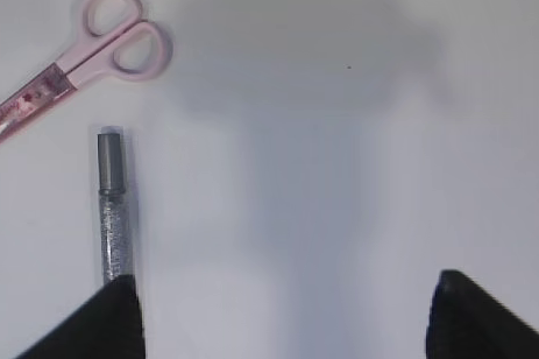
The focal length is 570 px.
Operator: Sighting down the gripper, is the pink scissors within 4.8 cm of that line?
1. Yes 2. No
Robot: 2.
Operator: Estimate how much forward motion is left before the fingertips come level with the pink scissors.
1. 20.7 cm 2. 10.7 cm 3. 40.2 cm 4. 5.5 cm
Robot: 1.
